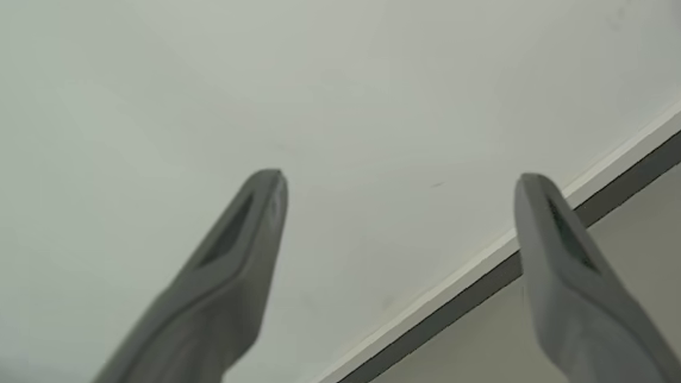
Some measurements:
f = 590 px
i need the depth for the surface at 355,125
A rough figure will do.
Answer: about 66 cm
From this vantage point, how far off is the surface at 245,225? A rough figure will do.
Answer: about 10 cm
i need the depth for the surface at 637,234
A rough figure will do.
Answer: about 66 cm
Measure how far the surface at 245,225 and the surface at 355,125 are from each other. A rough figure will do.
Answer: about 57 cm
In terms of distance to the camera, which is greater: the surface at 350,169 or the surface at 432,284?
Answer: the surface at 432,284
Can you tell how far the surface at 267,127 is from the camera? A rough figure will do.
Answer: about 67 cm
